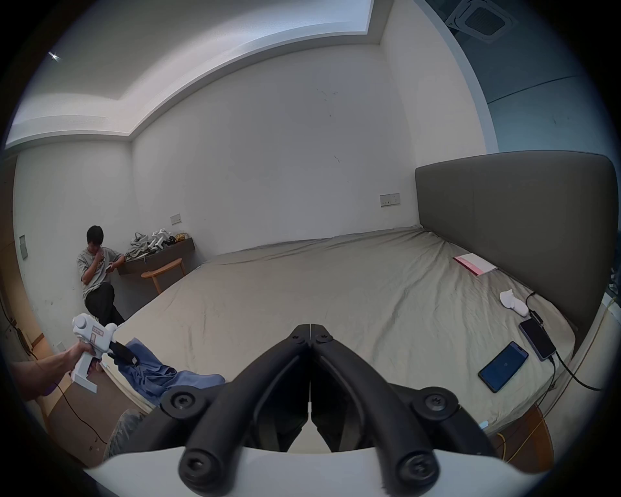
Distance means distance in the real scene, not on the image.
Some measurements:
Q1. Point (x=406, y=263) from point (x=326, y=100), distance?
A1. Approximately 55.7 inches.

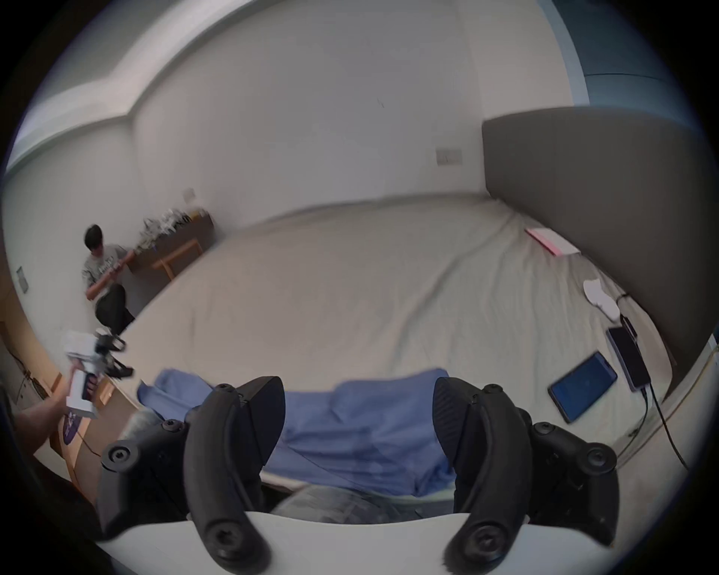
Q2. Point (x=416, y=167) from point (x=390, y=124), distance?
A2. Approximately 13.1 inches.

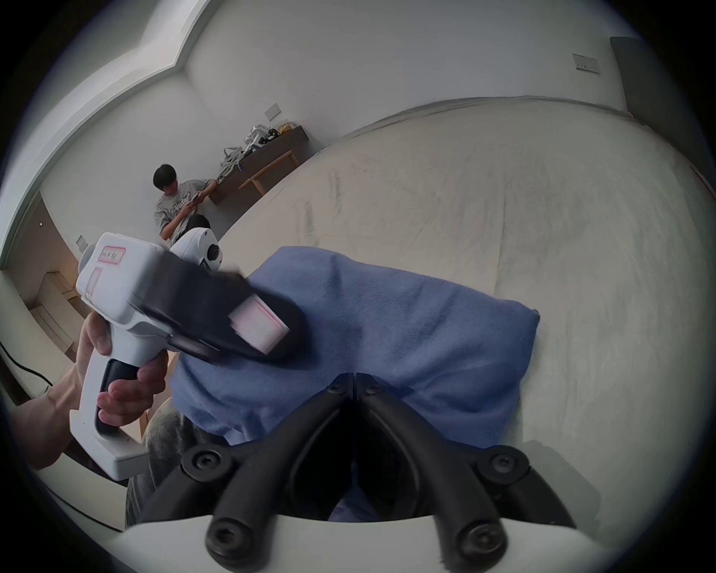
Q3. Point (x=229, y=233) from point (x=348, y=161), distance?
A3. Approximately 20.6 inches.

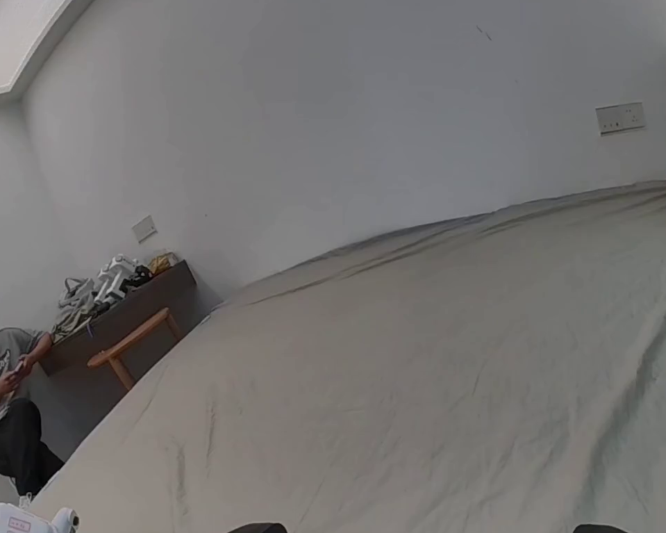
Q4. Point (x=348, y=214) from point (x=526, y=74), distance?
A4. Approximately 33.5 inches.

